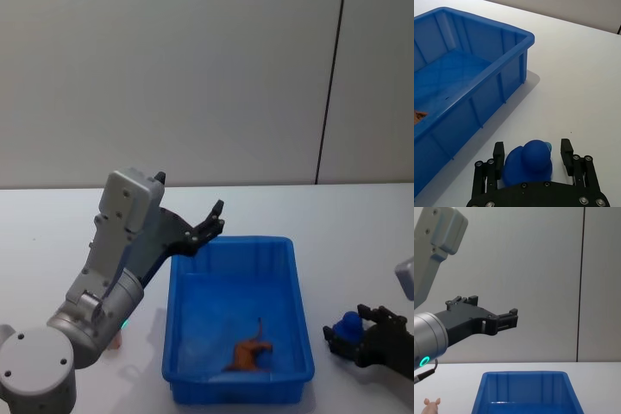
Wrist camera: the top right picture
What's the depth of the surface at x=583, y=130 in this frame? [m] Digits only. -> 0.207
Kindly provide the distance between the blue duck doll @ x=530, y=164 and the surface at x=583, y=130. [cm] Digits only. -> 9.7
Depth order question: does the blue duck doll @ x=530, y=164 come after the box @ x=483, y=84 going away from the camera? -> No
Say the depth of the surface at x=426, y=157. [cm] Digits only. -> 15.2
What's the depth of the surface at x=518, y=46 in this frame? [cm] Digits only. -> 20.1
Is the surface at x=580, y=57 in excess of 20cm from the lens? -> Yes
